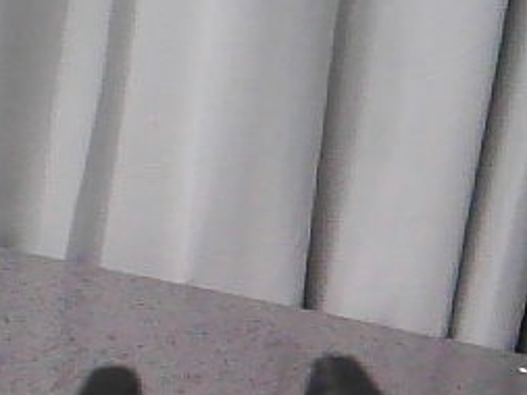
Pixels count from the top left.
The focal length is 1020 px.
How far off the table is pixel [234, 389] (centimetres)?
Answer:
0.0 cm
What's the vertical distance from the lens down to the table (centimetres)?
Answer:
31.5 cm
